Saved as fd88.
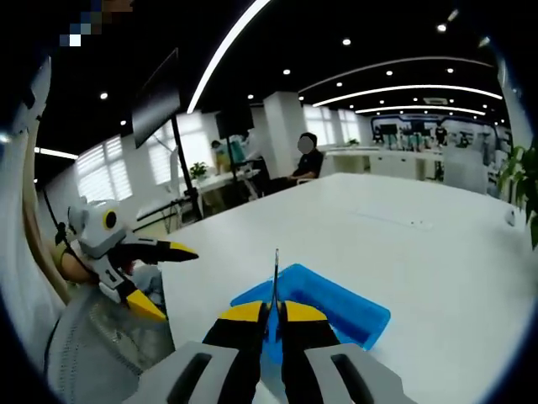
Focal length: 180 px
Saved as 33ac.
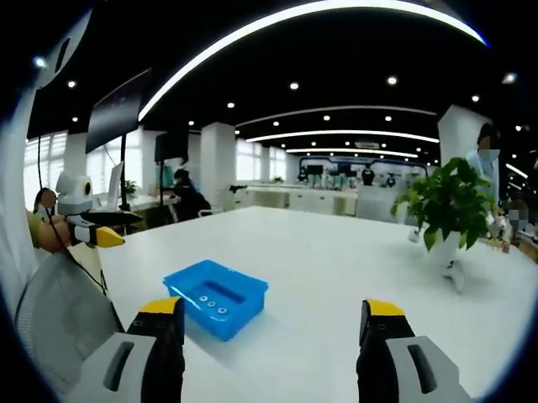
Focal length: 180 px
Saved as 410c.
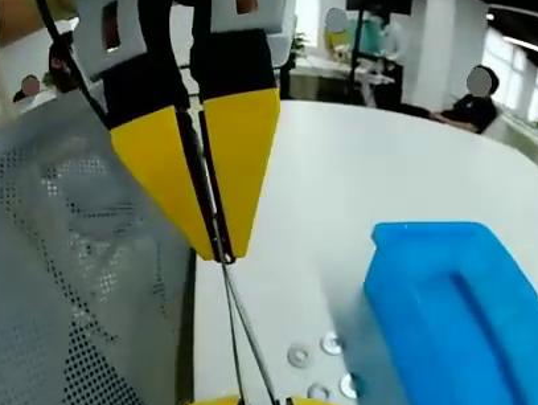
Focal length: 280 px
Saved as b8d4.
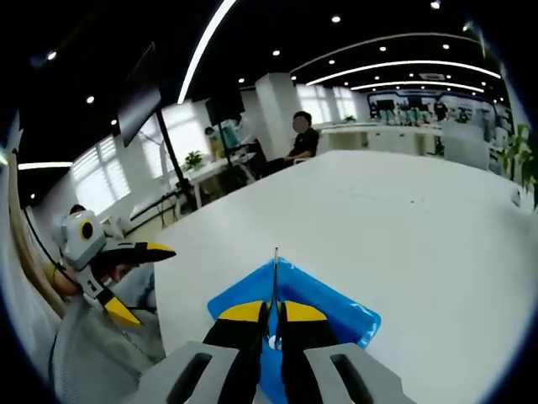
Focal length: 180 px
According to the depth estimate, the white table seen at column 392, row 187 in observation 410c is 33 cm from the camera.
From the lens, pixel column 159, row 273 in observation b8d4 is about 37 cm away.
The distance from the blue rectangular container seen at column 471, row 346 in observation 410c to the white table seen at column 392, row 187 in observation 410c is 22 cm.
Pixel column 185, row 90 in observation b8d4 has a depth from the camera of 260 cm.
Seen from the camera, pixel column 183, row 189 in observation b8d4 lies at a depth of 83 cm.
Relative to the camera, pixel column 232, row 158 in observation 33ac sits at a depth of 420 cm.
